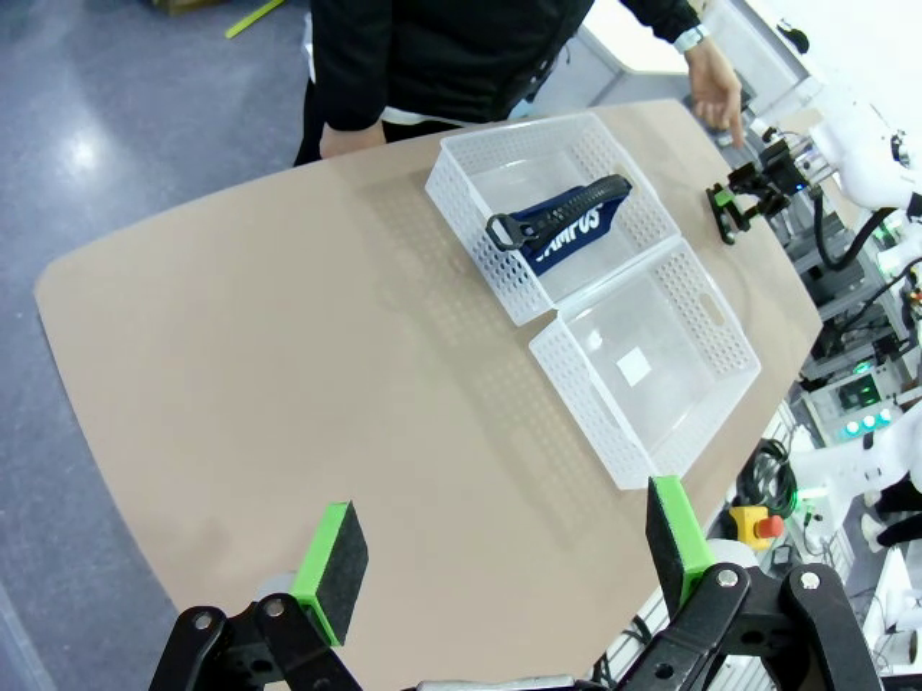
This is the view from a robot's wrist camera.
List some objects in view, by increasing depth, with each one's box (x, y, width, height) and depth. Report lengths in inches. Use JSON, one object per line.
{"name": "black strap", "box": [485, 174, 146, 76], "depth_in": 20.9}
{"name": "navy blue pouch", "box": [487, 174, 144, 101], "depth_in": 21.1}
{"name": "white plastic basket", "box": [426, 114, 254, 211], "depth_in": 24.0}
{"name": "white plastic basket", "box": [532, 239, 229, 250], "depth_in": 25.2}

